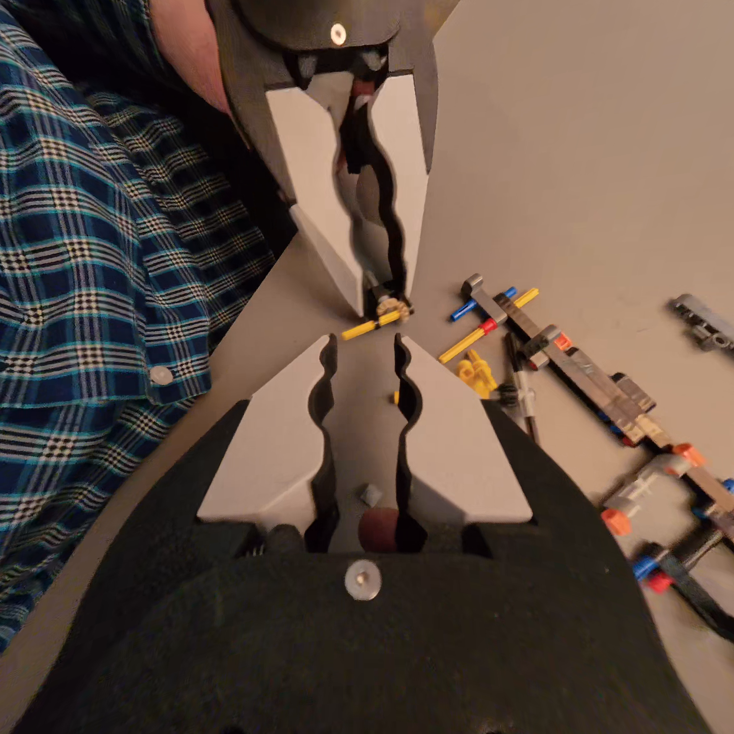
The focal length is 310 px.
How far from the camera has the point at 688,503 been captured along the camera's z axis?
14.8 cm

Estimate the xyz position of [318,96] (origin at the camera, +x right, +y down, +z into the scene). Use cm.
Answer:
(-2.3, -12.9, 14.7)

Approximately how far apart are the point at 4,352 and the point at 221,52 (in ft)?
0.433

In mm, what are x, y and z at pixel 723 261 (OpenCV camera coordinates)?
(210, -62, 182)

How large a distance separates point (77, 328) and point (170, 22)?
164 mm

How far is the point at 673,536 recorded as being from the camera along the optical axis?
0.145m

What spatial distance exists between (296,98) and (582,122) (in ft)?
0.702

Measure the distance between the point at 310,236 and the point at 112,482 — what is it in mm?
157

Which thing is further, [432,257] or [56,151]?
[432,257]

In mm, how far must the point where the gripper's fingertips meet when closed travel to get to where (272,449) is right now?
87

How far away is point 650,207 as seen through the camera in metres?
0.196

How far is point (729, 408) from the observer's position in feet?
0.522

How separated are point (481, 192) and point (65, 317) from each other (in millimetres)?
233

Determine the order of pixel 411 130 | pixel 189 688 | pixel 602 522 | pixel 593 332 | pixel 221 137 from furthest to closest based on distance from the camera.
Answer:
pixel 221 137
pixel 593 332
pixel 411 130
pixel 602 522
pixel 189 688

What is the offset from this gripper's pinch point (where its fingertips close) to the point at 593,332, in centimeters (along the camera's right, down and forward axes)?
(12.9, -0.5, 2.3)

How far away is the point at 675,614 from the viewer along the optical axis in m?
0.137

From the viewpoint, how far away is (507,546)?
5.8 centimetres

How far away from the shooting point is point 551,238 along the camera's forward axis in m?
0.194

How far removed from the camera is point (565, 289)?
7.25 inches

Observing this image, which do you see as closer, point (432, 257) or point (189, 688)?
point (189, 688)

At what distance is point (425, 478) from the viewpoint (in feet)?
0.230

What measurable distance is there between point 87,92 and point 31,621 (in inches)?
12.12

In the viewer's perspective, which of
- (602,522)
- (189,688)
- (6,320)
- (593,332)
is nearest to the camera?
(189,688)

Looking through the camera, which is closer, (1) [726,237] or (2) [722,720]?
(2) [722,720]

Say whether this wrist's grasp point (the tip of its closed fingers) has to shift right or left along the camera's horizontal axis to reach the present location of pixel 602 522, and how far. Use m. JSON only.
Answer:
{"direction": "right", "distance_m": 0.047}

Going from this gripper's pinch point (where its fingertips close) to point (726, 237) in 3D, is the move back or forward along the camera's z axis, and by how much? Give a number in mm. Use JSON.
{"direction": "forward", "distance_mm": 33}

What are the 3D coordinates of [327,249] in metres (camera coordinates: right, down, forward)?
(-0.019, -0.057, 0.149)
